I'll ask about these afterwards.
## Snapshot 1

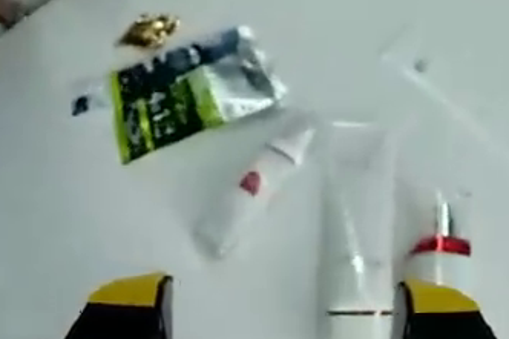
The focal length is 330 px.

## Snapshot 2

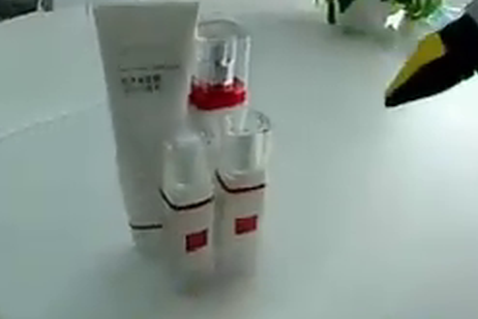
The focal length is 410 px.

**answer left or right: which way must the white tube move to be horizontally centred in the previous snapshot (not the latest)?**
left

